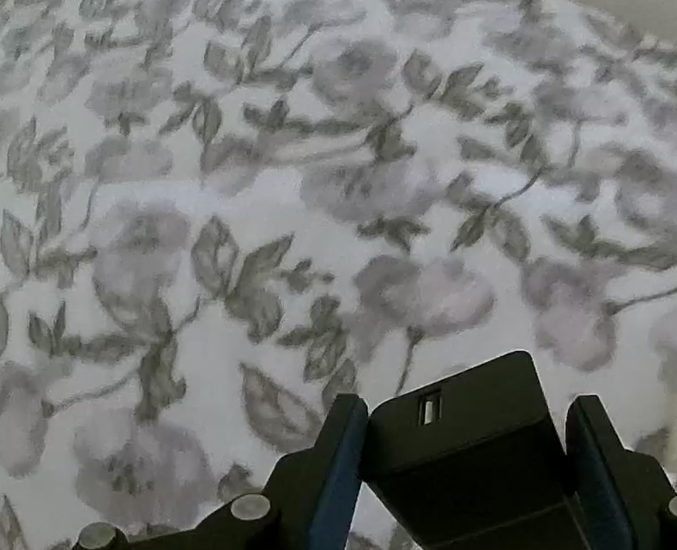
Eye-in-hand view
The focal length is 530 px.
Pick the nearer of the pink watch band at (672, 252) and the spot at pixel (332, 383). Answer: no pink watch band visible
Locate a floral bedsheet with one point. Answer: (190, 198)
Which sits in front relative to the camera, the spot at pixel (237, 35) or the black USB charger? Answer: the black USB charger
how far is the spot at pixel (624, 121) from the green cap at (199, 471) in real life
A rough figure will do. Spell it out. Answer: not in the image
